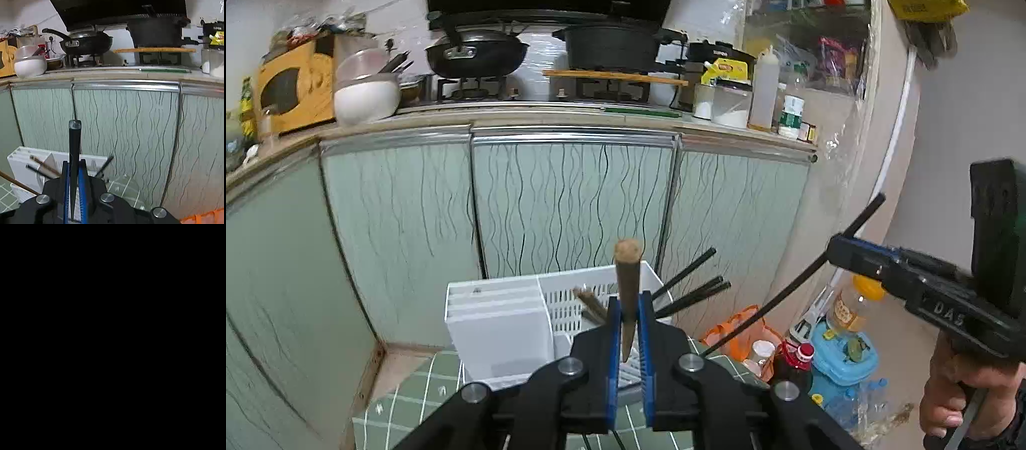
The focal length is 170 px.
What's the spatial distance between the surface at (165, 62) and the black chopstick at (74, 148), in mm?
859 mm

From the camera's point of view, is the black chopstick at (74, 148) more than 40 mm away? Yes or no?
Yes

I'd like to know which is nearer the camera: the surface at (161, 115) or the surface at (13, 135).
The surface at (161, 115)

